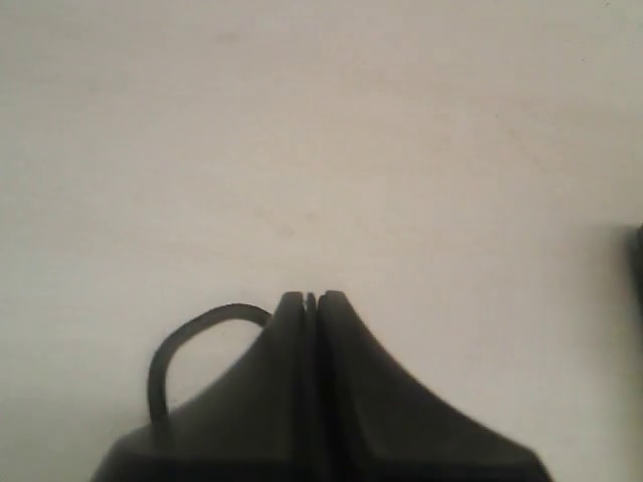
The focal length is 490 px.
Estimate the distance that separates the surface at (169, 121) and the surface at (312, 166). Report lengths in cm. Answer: 8
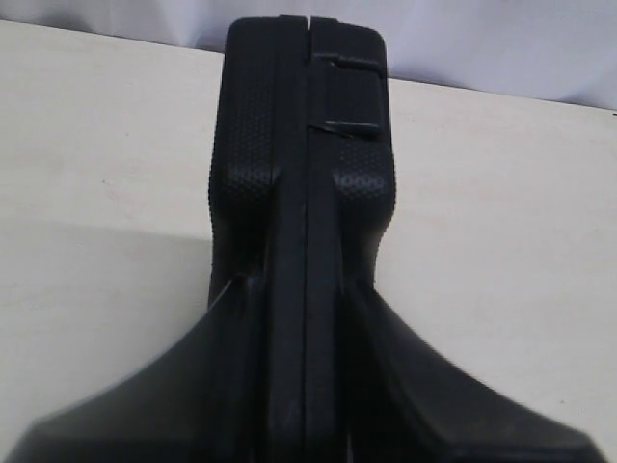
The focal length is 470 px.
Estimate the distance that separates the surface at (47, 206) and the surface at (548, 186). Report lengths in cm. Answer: 44
